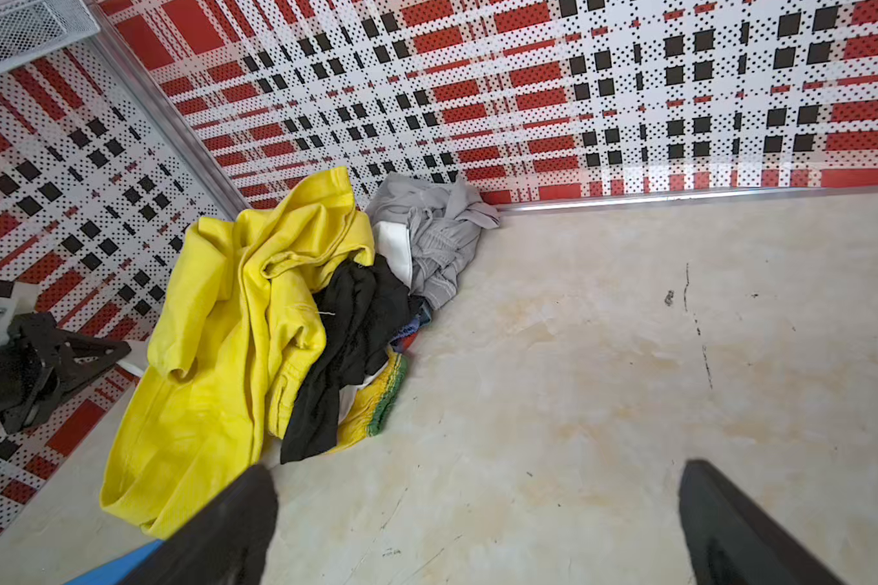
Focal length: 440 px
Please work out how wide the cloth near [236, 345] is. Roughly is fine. 7 inches.
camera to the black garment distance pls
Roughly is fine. 18 inches.
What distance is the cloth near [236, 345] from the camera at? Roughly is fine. 18 inches.
